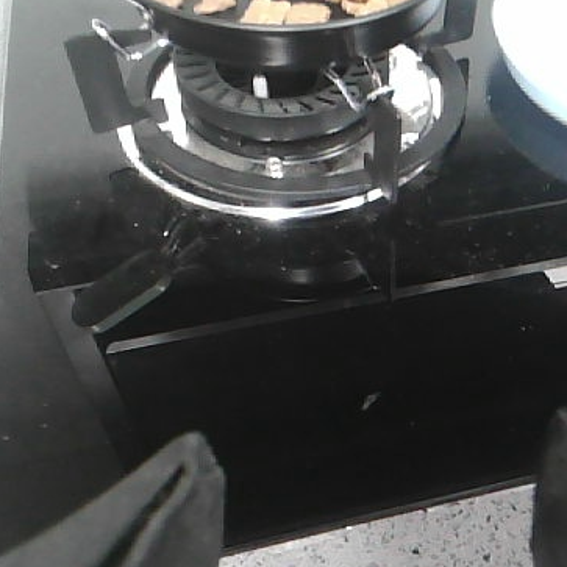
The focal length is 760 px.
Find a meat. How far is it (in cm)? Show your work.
Location: (266, 11)
Endpoints: (247, 10), (288, 10)
Size in the image = 288 - 247 = 41 px
Physical size: about 1.8 cm
Depth = focal length * physical size / size in the image = 760 * 1.8 / 41 = 33.4 cm
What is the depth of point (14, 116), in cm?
41.0
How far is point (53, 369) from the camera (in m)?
0.310
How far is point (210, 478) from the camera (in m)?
0.107
